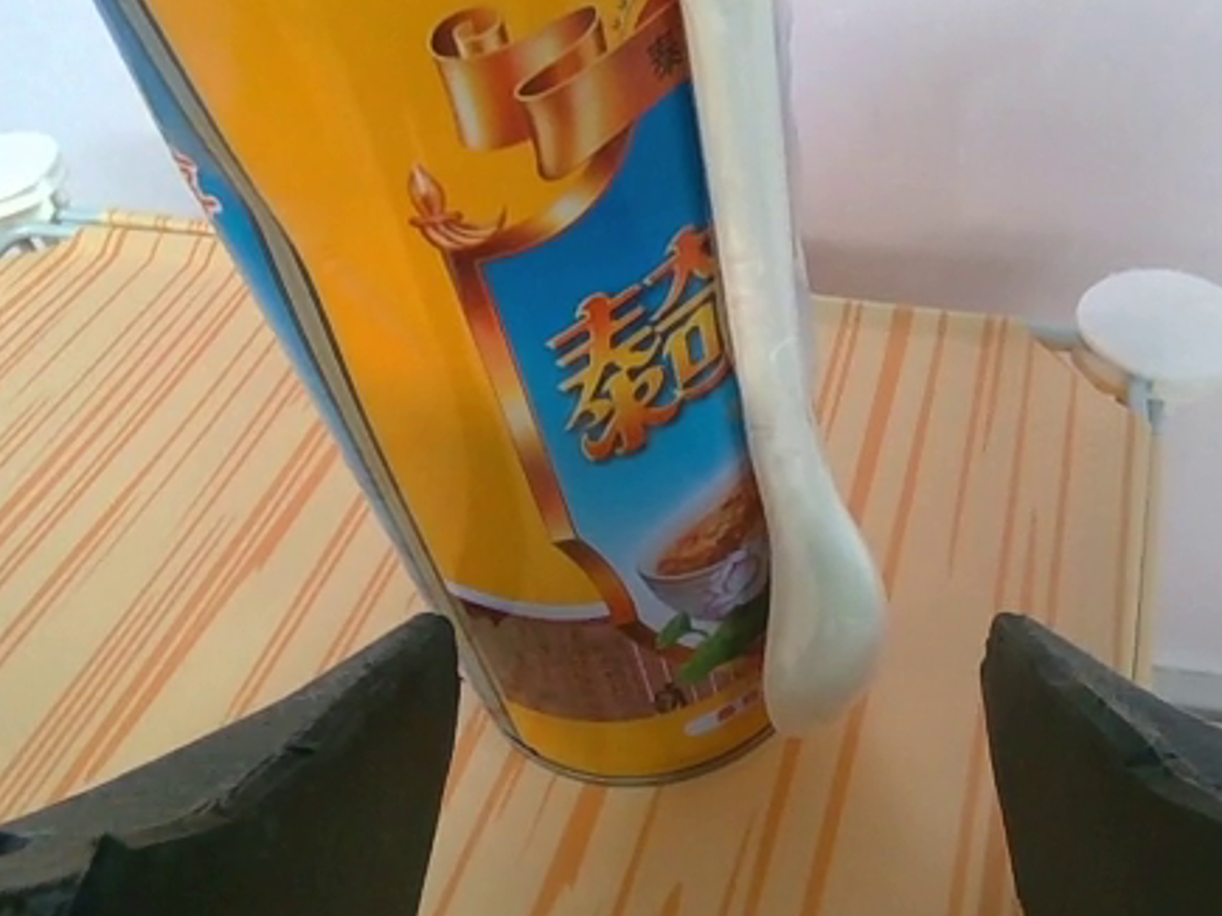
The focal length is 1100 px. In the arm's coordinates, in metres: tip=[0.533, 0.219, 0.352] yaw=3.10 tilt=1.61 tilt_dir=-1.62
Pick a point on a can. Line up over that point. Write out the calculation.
Can: at (422, 91)
Where the gripper would land: (719, 635)
Error right in the picture ≈ -0.019 m
Error up in the picture ≈ 0.001 m
Picture right, in the arm's axes = (cos(yaw), sin(yaw)) = (cos(3.10), sin(3.10)) = (-0.999, 0.042)
Picture up, in the arm's axes = (-sin(yaw), cos(yaw)) = (-0.042, -0.999)
Move = error right × picture right + error up × picture up = -0.019 × (-0.999, 0.042) + 0.001 × (-0.042, -0.999) = (0.019, -0.002) m
Target = tip + move = (0.533, 0.219) + (0.019, -0.002) = (0.552, 0.217) m
Distance to move = √(0.019² + (-0.002)²) = 0.019 m
Lined up already (within 0.02 m)? 0.019 < 0.02, so yes
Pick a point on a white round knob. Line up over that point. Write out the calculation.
White round knob: at (1164, 327)
Where the gripper would land: (719, 635)
Error right in the picture ≈ 0.092 m
Error up in the picture ≈ 0.095 m
Picture right, in the arm's axes = (cos(yaw), sin(yaw)) = (cos(3.10), sin(3.10)) = (-0.999, 0.042)
Picture up, in the arm's axes = (-sin(yaw), cos(yaw)) = (-0.042, -0.999)
Move = error right × picture right + error up × picture up = 0.092 × (-0.999, 0.042) + 0.095 × (-0.042, -0.999) = (-0.096, -0.091) m
Target = tip + move = (0.533, 0.219) + (-0.096, -0.091) = (0.437, 0.128) m
Distance to move = √((-0.096)² + (-0.091)²) = 0.132 m
Lined up already (within 0.02 m)? 0.132 ≥ 0.02, so no
